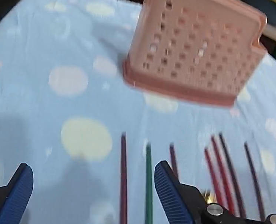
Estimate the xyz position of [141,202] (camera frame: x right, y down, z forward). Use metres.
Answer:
(0.006, 0.084, 0.204)

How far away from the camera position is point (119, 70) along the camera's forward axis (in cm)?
31.5

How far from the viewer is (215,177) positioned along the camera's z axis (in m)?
0.246

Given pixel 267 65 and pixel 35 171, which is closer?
pixel 35 171

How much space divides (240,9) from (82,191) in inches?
10.02

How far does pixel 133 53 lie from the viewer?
28.6cm

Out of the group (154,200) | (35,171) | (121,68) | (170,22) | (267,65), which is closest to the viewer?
(35,171)

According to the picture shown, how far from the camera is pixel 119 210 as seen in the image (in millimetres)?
192

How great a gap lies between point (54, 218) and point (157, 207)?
0.094 metres

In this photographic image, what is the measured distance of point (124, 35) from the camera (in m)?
0.389

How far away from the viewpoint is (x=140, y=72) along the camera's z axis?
0.289 metres

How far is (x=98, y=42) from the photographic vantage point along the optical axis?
34.7 centimetres

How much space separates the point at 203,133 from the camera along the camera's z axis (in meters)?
0.285

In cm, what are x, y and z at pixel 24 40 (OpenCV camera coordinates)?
(-16.8, -10.9, 30.1)

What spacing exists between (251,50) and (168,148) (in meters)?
0.168

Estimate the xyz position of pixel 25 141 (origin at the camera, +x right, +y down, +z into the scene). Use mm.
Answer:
(-110, 30, 204)

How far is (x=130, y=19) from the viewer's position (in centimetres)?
43.9

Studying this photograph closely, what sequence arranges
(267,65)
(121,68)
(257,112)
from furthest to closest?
(267,65) > (257,112) > (121,68)

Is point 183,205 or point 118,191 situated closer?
point 183,205

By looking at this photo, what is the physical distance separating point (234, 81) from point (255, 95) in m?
0.120

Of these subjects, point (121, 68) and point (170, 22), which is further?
point (121, 68)

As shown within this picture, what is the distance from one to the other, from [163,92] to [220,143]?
0.334 feet

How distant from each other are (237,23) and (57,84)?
229 mm
